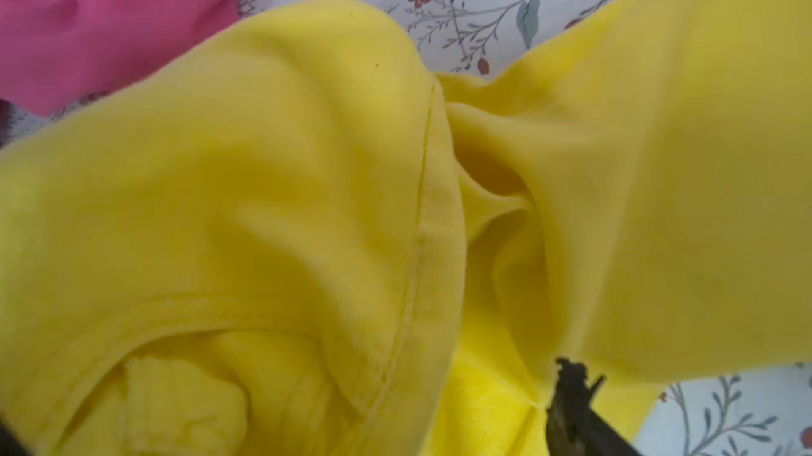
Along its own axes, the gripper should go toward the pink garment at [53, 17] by 21cm left and 6cm up.
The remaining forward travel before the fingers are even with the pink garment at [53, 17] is 22cm.
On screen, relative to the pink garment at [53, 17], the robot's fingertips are lower.
